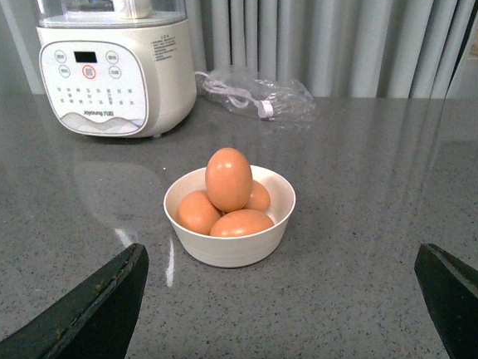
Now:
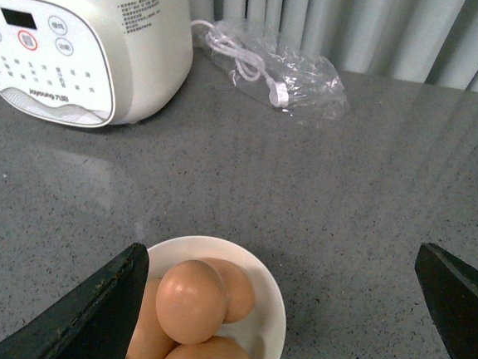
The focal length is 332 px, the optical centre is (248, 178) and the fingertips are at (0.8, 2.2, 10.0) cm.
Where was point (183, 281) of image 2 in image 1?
[223, 160]
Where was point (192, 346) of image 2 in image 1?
[232, 213]
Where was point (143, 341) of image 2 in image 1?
[198, 212]
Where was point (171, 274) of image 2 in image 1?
[213, 160]
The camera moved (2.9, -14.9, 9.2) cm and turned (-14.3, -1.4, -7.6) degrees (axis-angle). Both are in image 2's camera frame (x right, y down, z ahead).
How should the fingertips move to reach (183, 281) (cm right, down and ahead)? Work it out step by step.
Match in image 1: (223, 160)
Lens distortion: small
Corrected for the turn = (223, 160) rotated by (14.3, 1.4, 7.6) degrees = (239, 71)
Shift in y = 71 − 281 = -210 px
Pixels from centre = 71 − 178 = -107 px
Depth = (focal length × move down − pixels from centre × move ahead) / shift = (332 × (-14.9) − (-107) × 9.2) / (-210) = (-4946.8 − (-984.4)) / (-210) = -3962.4 / (-210) = 18.9 cm
Right of the camera = (x − centre x) × depth / focal length = (183 − 248) × 18.9 / 332 = -3.7 cm
Down from the camera = (y − centre y) × depth / focal length = (281 − 178) × 18.9 / 332 = 5.9 cm
From the fingertips = (right, down, depth) − fingertips = (-3.7, 5.9, 18.9) − (0.8, 2.2, 10.0) = (-4.5, 3.7, 8.9) cm
If I closed now, would that point be between the fingertips? no
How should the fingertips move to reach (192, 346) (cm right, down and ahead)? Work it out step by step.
Match in image 1: (232, 213)
Lens distortion: small
Corrected for the turn = (232, 213) rotated by (14.3, 1.4, 7.6) degrees = (241, 128)
Shift in y = 128 − 346 = -218 px
Pixels from centre = 128 − 178 = -50 px
Depth = (focal length × move down − pixels from centre × move ahead) / shift = (332 × (-14.9) − (-50) × 9.2) / (-218) = (-4946.8 − (-460)) / (-218) = -4486.8 / (-218) = 20.6 cm
Right of the camera = (x − centre x) × depth / focal length = (192 − 248) × 20.6 / 332 = -3.5 cm
Down from the camera = (y − centre y) × depth / focal length = (346 − 178) × 20.6 / 332 = 10.4 cm
From the fingertips = (right, down, depth) − fingertips = (-3.5, 10.4, 20.6) − (0.8, 2.2, 10.0) = (-4.3, 8.2, 10.6) cm
If I closed now, would that point be between the fingertips? no
